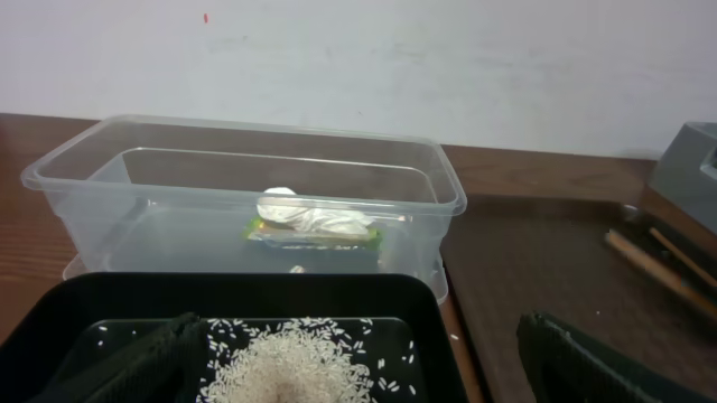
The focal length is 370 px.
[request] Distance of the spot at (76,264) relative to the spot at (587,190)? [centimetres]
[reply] 61.1 cm
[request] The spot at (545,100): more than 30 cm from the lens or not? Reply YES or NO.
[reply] YES
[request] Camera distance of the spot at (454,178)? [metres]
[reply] 0.296 m
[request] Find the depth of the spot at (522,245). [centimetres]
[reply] 39.5 cm
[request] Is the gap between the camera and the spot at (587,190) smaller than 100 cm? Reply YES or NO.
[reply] YES
